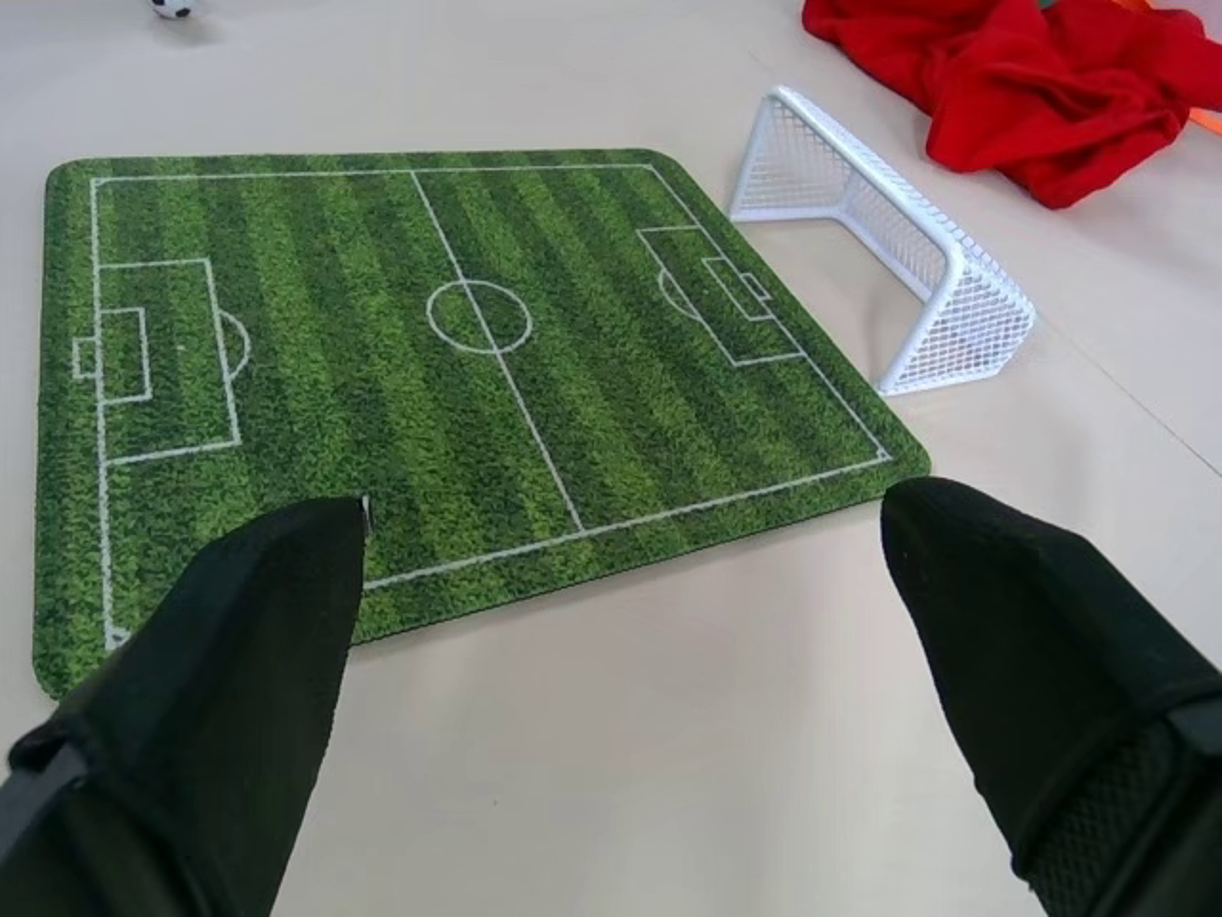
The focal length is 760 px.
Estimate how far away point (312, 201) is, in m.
0.27
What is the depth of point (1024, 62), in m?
0.42
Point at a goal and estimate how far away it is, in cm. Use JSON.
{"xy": [890, 230], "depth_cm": 32.4}
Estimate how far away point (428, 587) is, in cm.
17.4
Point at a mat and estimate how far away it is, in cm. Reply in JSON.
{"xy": [457, 363], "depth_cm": 22.5}
